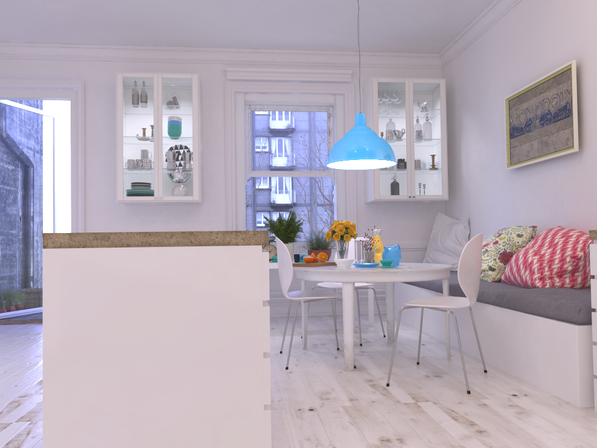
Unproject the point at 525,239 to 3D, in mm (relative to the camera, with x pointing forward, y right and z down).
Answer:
(3996, 1700, 115)

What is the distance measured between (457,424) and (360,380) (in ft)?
2.78

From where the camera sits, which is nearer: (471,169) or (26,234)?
(471,169)

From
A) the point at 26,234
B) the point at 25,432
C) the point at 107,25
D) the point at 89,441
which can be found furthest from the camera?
the point at 26,234

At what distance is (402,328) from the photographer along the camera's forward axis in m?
4.90

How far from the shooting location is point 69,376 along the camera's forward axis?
155 centimetres

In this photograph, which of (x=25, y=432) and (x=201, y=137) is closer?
(x=25, y=432)

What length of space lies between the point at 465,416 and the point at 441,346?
5.39ft

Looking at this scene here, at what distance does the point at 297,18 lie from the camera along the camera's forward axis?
16.7 feet

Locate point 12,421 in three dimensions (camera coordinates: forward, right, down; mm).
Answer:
(2468, -1313, 909)

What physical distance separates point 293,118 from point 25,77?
113 inches

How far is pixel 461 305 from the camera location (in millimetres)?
3093

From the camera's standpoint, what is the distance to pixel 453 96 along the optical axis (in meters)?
5.87

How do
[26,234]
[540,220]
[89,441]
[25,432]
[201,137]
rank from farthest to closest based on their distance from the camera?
[26,234]
[201,137]
[540,220]
[25,432]
[89,441]

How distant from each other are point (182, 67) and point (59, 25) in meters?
1.26

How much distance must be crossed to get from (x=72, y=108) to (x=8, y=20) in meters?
1.02

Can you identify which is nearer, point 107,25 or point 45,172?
point 107,25

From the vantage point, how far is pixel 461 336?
153 inches

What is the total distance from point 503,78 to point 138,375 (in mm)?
4292

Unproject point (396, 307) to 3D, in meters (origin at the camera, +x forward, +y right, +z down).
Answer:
(5.51, 1.01, 0.86)

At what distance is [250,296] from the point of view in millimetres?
1610

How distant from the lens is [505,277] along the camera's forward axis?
3745 mm

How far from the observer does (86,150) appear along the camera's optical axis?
5.71m
